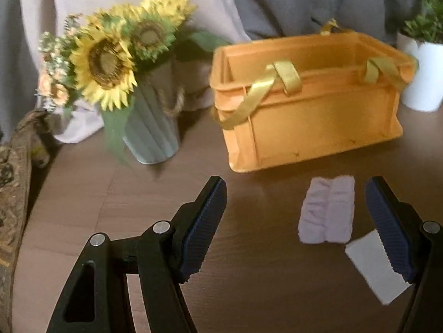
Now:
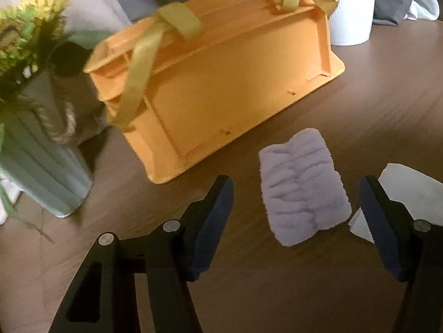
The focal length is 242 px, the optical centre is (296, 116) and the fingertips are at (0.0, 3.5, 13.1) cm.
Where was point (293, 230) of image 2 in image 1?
[310, 234]
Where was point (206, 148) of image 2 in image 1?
[277, 159]
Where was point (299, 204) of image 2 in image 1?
[319, 220]
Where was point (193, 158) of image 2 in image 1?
[266, 163]
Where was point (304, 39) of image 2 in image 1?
[375, 104]
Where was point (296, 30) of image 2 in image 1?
[371, 97]
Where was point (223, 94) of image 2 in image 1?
[302, 129]
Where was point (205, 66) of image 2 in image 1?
[296, 107]
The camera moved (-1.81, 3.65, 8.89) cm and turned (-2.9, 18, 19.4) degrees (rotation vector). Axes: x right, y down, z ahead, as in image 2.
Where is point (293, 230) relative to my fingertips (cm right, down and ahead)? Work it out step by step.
Same point in image 1: (310, 234)
Lens distortion: too large to triangulate
Depth ≈ 14.2 cm
Right of the camera ≈ -0.2 cm
Down from the camera ≈ 7.2 cm
Offset = (right, down, depth) - fingertips = (-0.2, 7.2, 14.2) - (0.0, 3.5, 13.1) = (-0.2, 3.7, 1.1) cm
Would closing now pinch that exact spot? no
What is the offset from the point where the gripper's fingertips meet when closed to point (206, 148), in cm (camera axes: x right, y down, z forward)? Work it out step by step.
Same point in image 1: (277, 159)
Lens distortion: small
With the camera's turn undone = (277, 159) rotated by (2.9, -18, -19.4) degrees = (213, 166)
Disparity in y = 166 - 148 = 18 px
Pixels from centre = 166 - 116 = 50 px
Depth = (focal length * move down - pixels from centre * move ahead) / disparity = (242 * 3.65 - 50 * 8.89) / 18 = (883.3 - 444.5) / 18 = 438.8 / 18 = 24.4 cm
Right of the camera ≈ -9.6 cm
Down from the camera ≈ 3.3 cm
Offset = (right, down, depth) - fingertips = (-9.6, 3.3, 24.4) - (0.0, 3.5, 13.1) = (-9.6, -0.2, 11.3) cm
Would closing now pinch that exact spot? no
